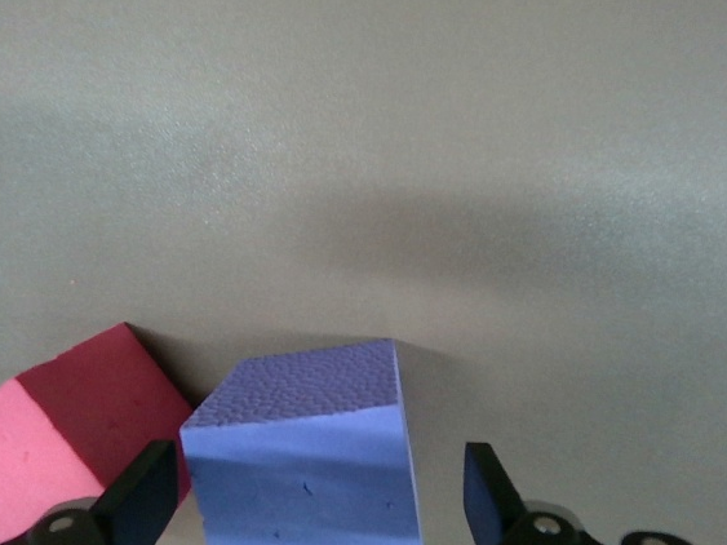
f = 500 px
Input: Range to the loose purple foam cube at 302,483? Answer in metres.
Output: 0.132 m
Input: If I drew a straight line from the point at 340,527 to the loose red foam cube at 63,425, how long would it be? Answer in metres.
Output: 0.081 m
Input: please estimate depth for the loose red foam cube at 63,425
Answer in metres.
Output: 0.134 m
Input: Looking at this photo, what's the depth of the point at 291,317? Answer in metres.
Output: 0.186 m
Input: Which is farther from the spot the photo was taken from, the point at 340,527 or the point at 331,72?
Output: The point at 331,72
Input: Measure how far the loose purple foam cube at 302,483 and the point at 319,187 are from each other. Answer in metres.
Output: 0.098 m
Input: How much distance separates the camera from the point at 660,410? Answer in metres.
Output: 0.189 m
